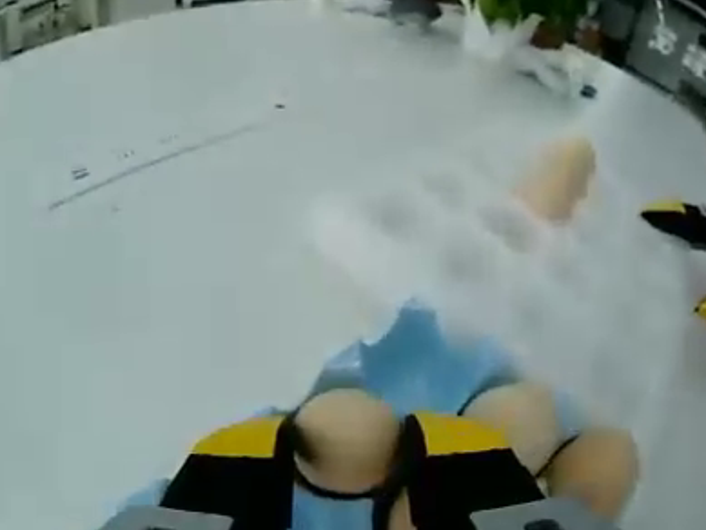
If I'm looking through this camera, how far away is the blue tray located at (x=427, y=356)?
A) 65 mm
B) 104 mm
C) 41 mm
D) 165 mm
D
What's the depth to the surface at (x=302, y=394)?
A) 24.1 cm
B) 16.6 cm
B
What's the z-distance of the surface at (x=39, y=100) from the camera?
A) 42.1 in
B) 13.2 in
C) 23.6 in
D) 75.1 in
B
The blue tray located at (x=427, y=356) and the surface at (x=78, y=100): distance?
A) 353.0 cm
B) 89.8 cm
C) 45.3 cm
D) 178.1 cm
C
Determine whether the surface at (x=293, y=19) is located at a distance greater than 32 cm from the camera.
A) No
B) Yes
B
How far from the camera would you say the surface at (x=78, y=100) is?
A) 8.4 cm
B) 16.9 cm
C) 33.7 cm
C
